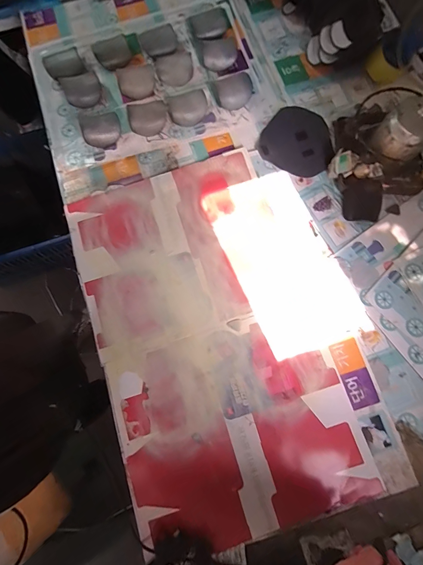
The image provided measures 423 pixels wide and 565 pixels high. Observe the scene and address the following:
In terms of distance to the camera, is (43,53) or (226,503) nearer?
(226,503)

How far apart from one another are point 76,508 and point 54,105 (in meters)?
1.507

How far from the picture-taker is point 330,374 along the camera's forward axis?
0.620 meters

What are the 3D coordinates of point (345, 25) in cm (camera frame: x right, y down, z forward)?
(32.9, -63.0, 72.7)

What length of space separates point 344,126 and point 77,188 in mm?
685

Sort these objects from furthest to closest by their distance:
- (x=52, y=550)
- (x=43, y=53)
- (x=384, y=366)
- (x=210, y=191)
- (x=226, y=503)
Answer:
(x=52, y=550), (x=43, y=53), (x=210, y=191), (x=384, y=366), (x=226, y=503)

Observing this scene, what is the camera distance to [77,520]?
1.226 m

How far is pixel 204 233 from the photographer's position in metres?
0.692

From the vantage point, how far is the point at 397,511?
56.3 centimetres

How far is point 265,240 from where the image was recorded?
0.690 metres

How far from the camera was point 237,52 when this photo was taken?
31.71 inches

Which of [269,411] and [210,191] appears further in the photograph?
[210,191]

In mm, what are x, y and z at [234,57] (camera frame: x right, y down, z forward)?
(61, -605, 798)

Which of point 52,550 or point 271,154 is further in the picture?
point 52,550

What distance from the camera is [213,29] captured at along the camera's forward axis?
82.3 cm

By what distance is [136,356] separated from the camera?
63.0 cm

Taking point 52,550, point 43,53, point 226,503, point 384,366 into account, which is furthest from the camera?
point 52,550

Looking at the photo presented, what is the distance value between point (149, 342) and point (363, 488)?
0.509 m

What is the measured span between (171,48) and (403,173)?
2.298ft

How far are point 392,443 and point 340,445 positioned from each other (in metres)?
0.102

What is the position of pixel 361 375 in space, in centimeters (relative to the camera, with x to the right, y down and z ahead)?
(31.5, 19.4, 62.2)

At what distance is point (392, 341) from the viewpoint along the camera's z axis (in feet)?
2.087

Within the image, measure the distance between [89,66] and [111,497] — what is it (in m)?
1.595
